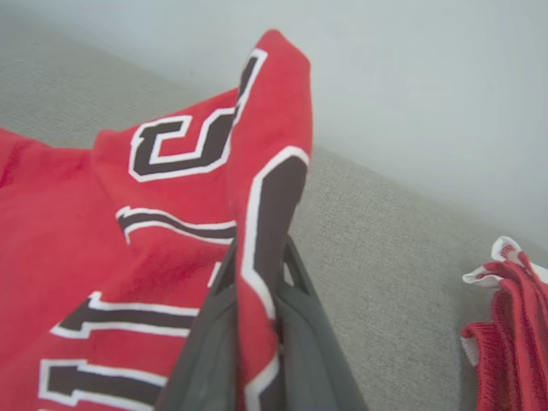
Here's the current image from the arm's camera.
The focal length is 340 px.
Prompt: I need to know which is nearer the camera, point 521,228 or point 393,325.
Response: point 393,325

Prompt: quick q: point 542,370 farther from cam than point 367,7?
Response: no

Prompt: Find the depth of point 356,317. I need it in centimeters.
Response: roughly 20.1 cm

Prompt: Point 487,353 — depth? I need it in centimeters.
Response: roughly 18.3 cm

Prompt: please estimate depth for point 112,114
I need it in centimeters.
Response: roughly 28.4 cm

Prompt: Find the distance between point 521,228 and point 487,353. I need it in centimeters.
Response: roughly 34.2 cm

Prompt: how far between point 356,317 and point 393,325
I need it in centimeters.
Response: roughly 2.4 cm

Prompt: how far is it point 112,114 to point 542,370
I need it in centimeters.
Response: roughly 33.1 cm

